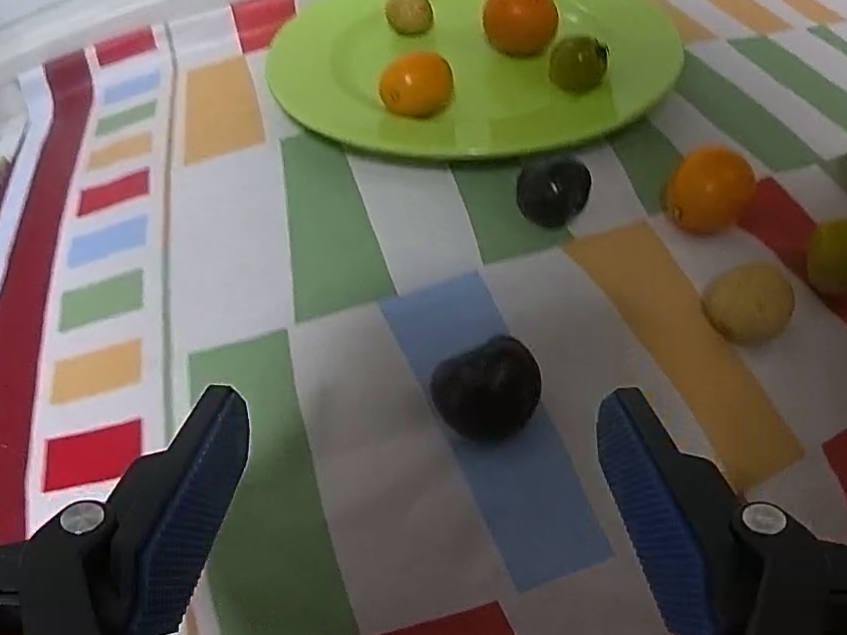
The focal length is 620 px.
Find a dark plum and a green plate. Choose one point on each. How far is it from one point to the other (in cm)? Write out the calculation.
Dark plum: at (486, 386), depth ≈ 16.1 cm
Green plate: at (630, 27), depth ≈ 31.5 cm
Gap in the image plane ≈ 18.5 cm
Depth gap = 31.5 − 16.1 = 15.4 cm
Distance = √(gap in the image plane² + depth gap²) = √(18.5² + 15.4²) = 24.1 cm
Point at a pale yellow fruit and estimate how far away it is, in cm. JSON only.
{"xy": [750, 302], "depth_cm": 17.3}
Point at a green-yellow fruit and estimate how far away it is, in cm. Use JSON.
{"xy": [837, 256], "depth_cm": 17.8}
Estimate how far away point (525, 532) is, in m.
0.15
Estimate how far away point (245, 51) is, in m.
0.37
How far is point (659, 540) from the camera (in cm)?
8.0
